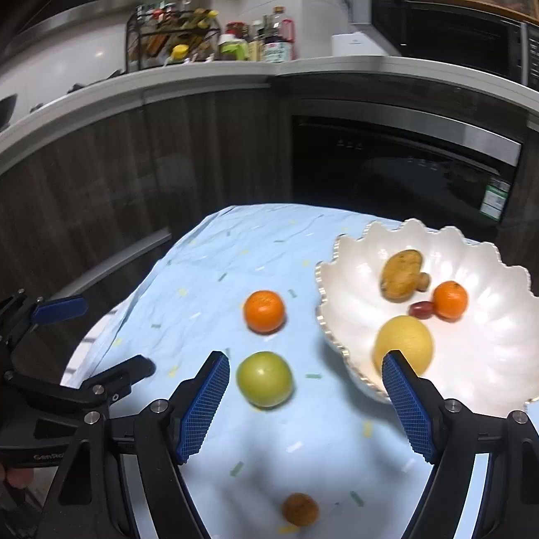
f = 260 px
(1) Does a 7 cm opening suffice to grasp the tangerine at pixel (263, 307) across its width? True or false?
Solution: True
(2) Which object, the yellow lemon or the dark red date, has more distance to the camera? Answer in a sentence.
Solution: My answer is the dark red date.
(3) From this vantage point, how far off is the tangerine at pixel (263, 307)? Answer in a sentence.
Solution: The camera is 25.6 cm from the tangerine at pixel (263, 307).
